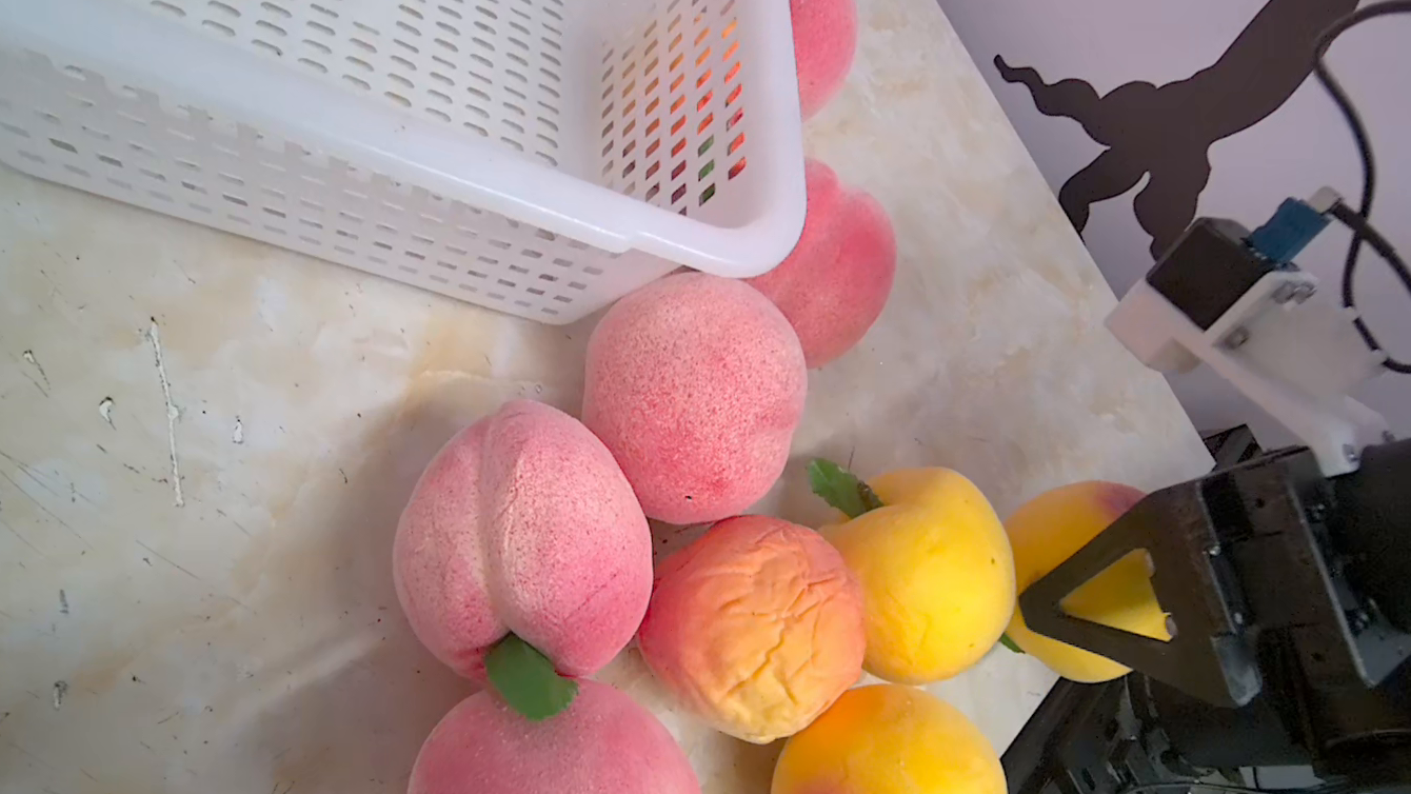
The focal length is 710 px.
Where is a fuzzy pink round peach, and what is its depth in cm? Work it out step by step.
Location: (696, 356)
Endpoints: (633, 293), (766, 491)
Size in pixels = √((766 − 633)² + (491 − 293)²) = 239 px
Physical size ≈ 7.6 cm
Depth = focal length × physical size ÷ size in pixels = 710 × 7.6 ÷ 239 = 22.6 cm
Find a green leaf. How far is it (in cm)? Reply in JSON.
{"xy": [534, 690], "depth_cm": 16.5}
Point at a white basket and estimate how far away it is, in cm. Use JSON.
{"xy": [471, 93], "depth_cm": 30.2}
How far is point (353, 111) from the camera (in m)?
0.153
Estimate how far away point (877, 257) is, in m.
0.289
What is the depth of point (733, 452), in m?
0.226
